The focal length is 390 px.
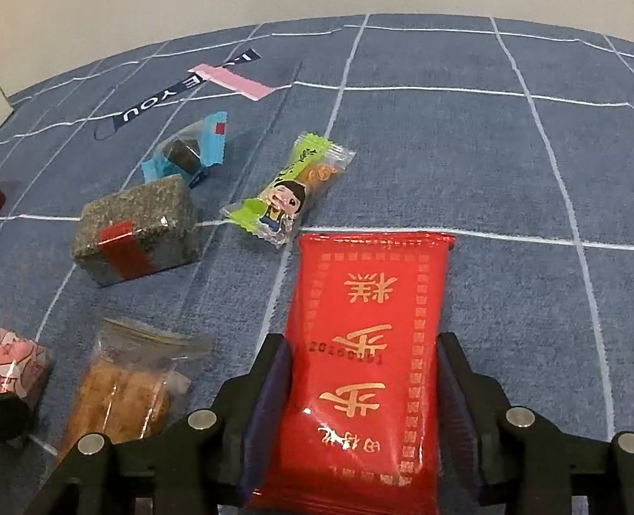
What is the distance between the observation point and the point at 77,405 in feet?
0.384

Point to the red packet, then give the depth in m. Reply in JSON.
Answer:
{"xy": [363, 373], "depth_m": 0.107}

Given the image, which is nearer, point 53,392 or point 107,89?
point 53,392

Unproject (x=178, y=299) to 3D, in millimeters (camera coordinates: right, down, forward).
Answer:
(-60, 18, 158)

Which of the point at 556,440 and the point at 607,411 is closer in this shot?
the point at 556,440

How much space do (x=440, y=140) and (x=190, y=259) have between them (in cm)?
13.9

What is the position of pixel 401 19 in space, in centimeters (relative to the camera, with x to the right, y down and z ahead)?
(7.6, -23.0, 31.9)

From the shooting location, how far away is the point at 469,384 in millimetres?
86

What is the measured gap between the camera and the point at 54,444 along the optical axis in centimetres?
12.2

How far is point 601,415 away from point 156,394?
5.84 inches

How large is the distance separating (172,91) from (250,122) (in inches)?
4.76

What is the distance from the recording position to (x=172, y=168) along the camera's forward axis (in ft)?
0.629

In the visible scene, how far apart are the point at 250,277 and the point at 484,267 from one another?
94 millimetres

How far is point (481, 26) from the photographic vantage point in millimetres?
291

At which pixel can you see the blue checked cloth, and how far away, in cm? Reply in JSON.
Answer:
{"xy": [583, 170], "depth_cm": 16.3}

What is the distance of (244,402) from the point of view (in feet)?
0.279

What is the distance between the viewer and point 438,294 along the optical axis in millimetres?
119

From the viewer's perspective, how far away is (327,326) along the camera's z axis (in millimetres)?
119

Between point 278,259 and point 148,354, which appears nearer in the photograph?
point 148,354
